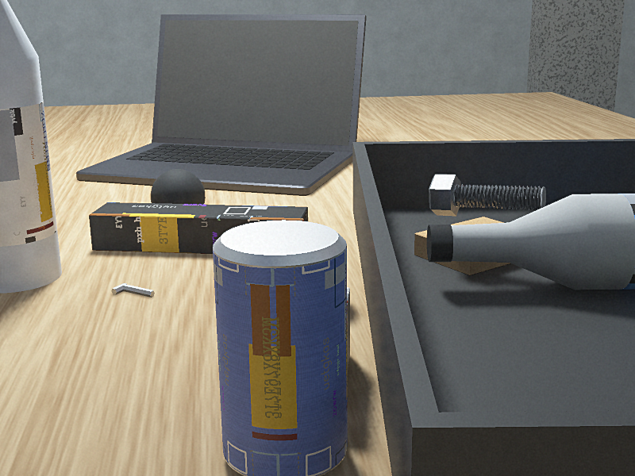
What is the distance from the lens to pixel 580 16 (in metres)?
2.064

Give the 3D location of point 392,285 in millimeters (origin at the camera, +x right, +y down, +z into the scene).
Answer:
(43, 27, 476)

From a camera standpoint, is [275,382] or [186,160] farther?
[186,160]

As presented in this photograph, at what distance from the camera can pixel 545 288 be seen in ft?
2.197

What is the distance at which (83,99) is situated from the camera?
11.615 ft

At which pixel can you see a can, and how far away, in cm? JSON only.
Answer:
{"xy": [282, 347], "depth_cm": 39.1}

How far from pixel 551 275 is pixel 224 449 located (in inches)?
12.88

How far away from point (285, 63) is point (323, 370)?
0.849m

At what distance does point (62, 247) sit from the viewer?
79.9 cm

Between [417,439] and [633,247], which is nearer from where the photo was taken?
[417,439]

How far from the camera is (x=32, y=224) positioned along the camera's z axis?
26.68 inches

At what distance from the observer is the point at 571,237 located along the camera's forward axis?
0.628 m

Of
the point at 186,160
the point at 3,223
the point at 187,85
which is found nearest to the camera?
the point at 3,223

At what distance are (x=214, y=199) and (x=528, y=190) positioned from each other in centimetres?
41.2

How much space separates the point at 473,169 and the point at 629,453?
0.590 meters

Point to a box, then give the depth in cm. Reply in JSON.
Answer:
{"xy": [176, 224], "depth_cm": 76.8}

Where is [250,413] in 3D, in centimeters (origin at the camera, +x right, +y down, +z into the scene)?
(-3.3, 8.6, 40.5)

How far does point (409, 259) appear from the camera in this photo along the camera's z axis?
744 millimetres

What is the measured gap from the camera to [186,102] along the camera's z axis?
123.4 cm
